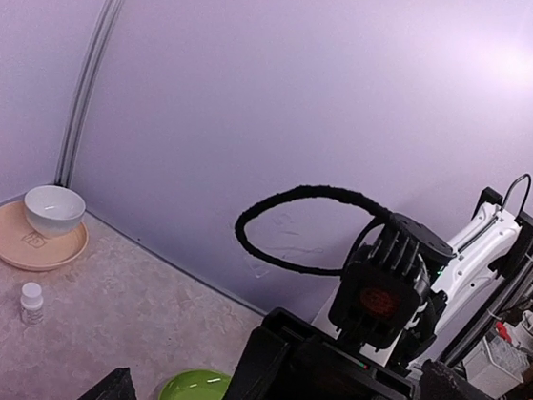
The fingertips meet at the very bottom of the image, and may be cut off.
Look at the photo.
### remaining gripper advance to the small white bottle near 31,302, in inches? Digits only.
8.4

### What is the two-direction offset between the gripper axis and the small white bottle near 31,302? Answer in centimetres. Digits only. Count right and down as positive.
-32.0, 16.6

